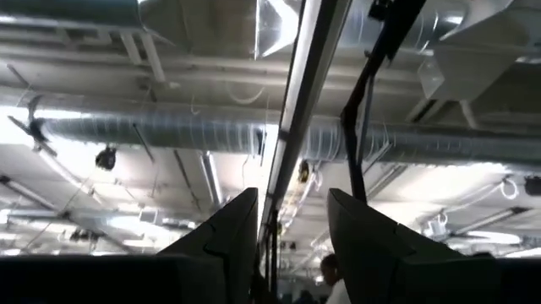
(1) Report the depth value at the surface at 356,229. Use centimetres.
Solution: 7.8 centimetres
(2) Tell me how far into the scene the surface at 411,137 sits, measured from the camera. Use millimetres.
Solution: 2580 millimetres
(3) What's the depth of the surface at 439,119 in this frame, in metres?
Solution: 2.498 metres
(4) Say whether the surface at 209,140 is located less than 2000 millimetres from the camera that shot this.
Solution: no
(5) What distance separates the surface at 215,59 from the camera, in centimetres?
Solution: 198.0 centimetres
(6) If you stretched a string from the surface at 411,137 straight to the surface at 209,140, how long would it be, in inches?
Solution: 75.2 inches
